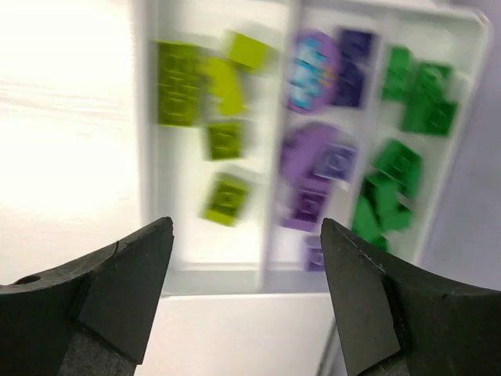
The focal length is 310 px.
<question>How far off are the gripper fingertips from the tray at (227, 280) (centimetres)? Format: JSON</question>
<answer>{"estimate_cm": 18}</answer>
